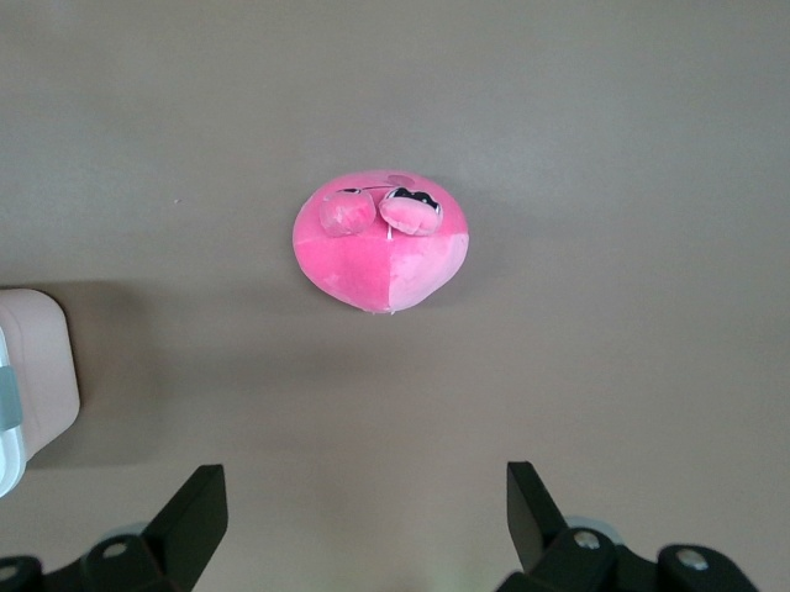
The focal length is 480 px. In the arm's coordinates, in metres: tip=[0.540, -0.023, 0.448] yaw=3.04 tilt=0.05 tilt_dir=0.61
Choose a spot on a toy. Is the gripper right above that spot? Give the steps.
Toy: pixel (384, 254)
Where the gripper would land: (398, 304)
Gap right in the picture ≈ -0.012 m
Gap up in the picture ≈ 0.055 m
Picture right, in the arm's axes = (cos(yaw), sin(yaw)) = (cos(3.04), sin(3.04)) = (-0.995, 0.101)
Picture up, in the arm's axes = (-sin(yaw), cos(yaw)) = (-0.101, -0.995)
Move = gap right × picture right + gap up × picture up = -0.012 × (-0.995, 0.101) + 0.055 × (-0.101, -0.995) = (0.006, -0.056) m
New position = tip + move = (0.540, -0.023) + (0.006, -0.056) = (0.546, -0.079) m
Length of the move = √(0.006² + (-0.056)²) = 0.056 m
Lined up (within 0.02 m)? 0.056 ≥ 0.02, so no
